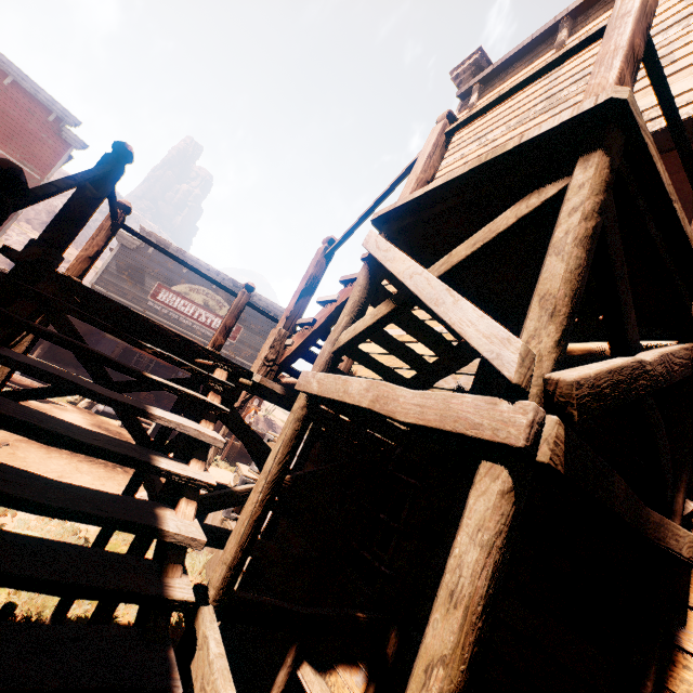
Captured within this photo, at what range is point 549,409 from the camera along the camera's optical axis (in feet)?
3.73

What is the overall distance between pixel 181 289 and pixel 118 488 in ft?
43.0

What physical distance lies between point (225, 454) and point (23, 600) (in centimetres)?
1307

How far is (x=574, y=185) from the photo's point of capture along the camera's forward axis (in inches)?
56.7

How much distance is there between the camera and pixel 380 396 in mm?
1664

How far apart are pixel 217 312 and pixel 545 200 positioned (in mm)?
20010

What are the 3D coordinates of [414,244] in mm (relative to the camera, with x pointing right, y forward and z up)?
(490, 2510, 741)

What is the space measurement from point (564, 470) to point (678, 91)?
4.86m

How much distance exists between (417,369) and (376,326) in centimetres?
188

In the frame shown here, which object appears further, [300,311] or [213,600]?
[300,311]

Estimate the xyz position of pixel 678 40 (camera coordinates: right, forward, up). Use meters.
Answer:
(3.83, 4.00, 3.53)

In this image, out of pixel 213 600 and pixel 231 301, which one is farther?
pixel 231 301

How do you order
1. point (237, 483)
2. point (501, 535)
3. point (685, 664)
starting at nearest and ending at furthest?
point (501, 535), point (685, 664), point (237, 483)

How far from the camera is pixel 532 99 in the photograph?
5.73 metres

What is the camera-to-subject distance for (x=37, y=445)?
8664mm

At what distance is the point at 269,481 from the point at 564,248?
6.45ft

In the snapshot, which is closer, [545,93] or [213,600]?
[213,600]

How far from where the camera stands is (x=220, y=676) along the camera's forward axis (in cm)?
151

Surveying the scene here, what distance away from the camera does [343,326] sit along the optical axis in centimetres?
242

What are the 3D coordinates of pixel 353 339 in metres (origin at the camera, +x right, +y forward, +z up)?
(0.05, 2.27, 0.05)

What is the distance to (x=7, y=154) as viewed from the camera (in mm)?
17516

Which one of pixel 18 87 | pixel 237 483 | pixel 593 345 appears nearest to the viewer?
pixel 593 345

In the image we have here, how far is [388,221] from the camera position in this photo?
8.77 feet
